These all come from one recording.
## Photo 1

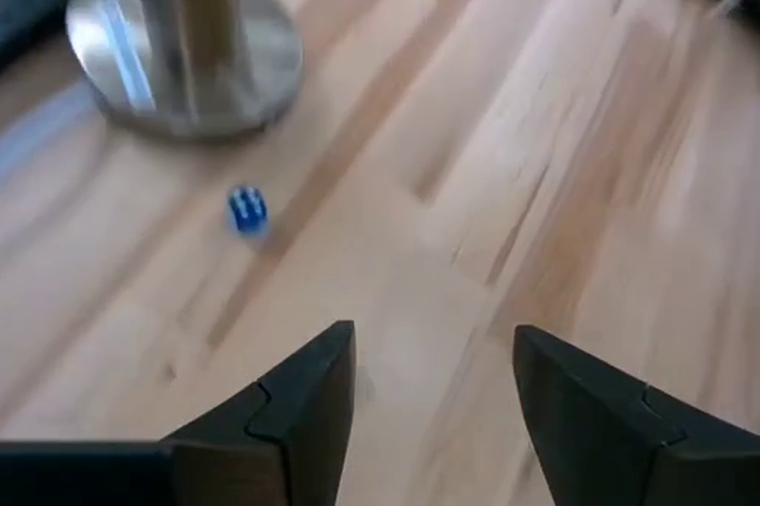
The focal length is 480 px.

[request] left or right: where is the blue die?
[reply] left
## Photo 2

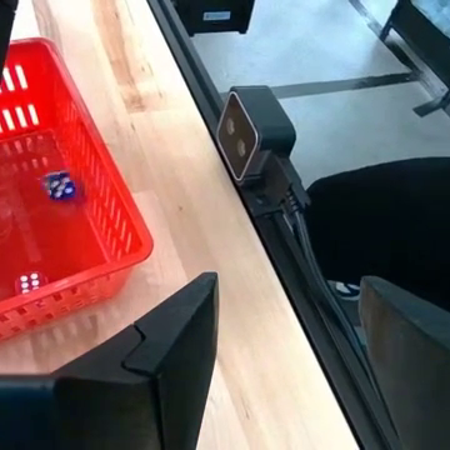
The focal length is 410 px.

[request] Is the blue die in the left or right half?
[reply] left
